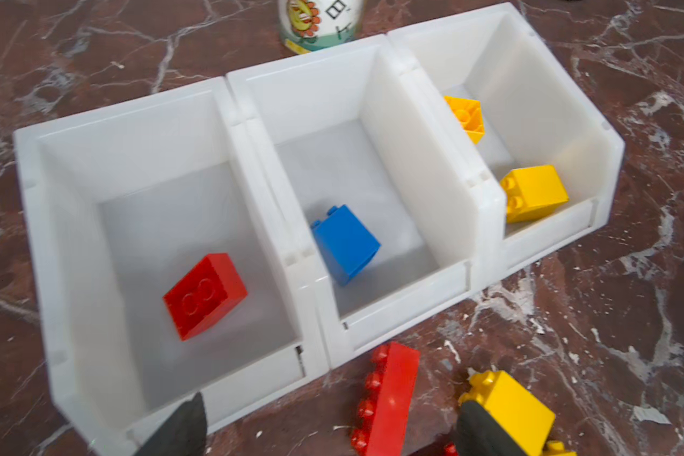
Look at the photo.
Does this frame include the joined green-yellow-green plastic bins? no
Give the pixel coordinates of any bins. It may not be in the frame, in which case answer "can't see it". <118, 110>
